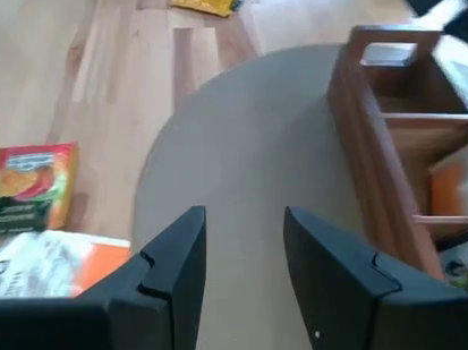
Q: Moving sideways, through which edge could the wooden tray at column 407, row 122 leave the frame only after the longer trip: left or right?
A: left
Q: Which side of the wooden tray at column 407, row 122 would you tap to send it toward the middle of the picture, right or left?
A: right
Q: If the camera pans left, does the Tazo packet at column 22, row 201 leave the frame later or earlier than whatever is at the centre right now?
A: later
